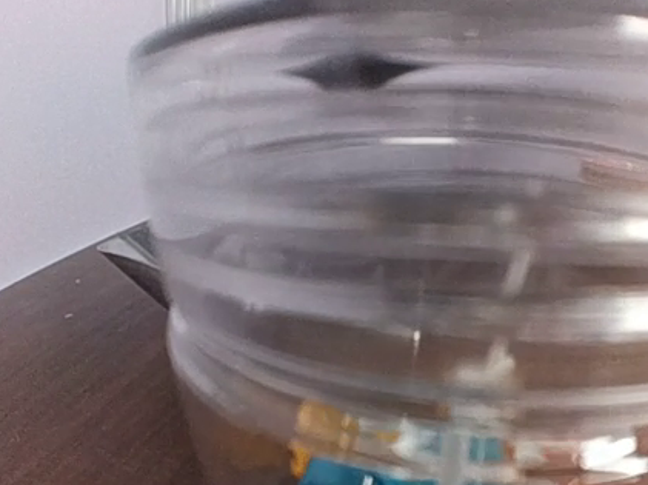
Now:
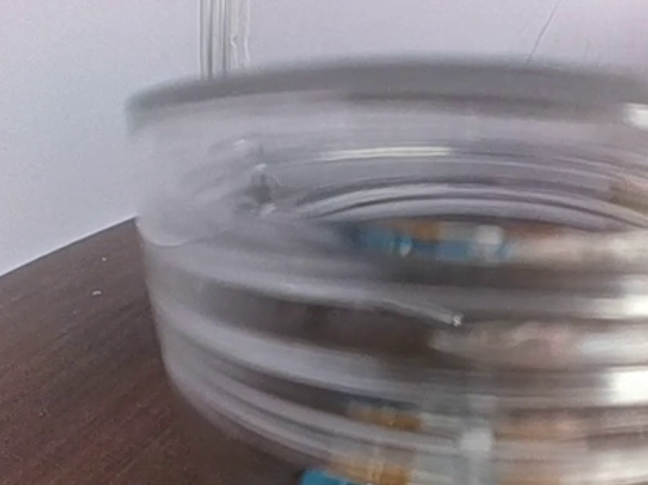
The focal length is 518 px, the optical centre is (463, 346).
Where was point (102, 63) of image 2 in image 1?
[69, 85]
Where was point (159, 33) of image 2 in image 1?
[125, 51]
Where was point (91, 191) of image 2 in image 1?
[65, 213]
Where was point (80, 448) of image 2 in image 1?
[48, 472]
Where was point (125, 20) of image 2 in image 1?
[90, 41]
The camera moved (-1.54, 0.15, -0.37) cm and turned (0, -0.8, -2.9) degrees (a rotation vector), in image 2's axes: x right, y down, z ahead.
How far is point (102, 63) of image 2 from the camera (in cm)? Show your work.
Match in image 1: (69, 85)
Lens distortion: too large to triangulate
Estimated depth ~ 41.6 cm
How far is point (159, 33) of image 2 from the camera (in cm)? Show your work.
Match in image 1: (125, 51)
Lens distortion: too large to triangulate
Estimated depth ~ 48.2 cm
